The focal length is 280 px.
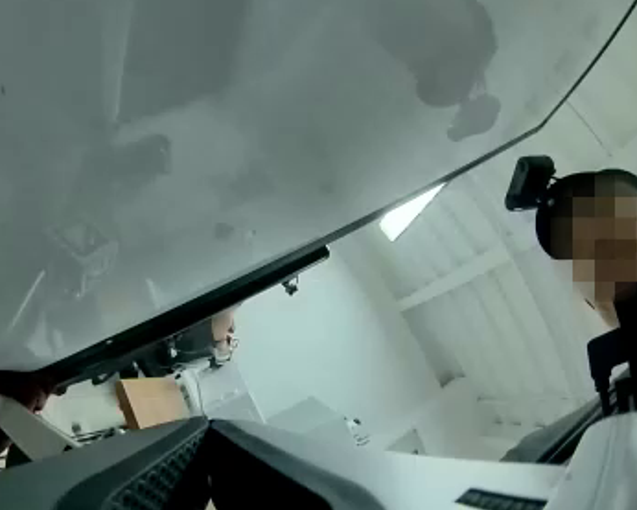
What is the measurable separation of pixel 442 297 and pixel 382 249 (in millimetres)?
785

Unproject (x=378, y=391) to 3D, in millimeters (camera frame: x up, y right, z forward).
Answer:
(-1238, 612, 2531)

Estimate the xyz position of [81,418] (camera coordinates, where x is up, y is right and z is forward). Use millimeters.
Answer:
(-987, -1298, 1050)

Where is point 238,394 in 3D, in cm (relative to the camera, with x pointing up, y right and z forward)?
(-67.0, -34.5, 118.8)

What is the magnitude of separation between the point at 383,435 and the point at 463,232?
1.791m

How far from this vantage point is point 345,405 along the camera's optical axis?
2375 millimetres

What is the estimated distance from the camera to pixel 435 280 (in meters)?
2.660

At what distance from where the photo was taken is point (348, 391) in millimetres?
2445

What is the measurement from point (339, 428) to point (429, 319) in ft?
5.108

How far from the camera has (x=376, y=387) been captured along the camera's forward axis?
2.540 meters

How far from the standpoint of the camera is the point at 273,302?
2.593 meters

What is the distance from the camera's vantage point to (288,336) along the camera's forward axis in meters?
2.497

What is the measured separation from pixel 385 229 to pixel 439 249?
21.95 inches

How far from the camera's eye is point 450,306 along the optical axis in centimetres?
262.2

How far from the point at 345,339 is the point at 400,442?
1.052 metres

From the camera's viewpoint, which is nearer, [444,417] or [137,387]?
[137,387]

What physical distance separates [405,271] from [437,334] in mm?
713

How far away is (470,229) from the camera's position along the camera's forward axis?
2.138m

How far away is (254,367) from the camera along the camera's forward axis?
89.83 inches
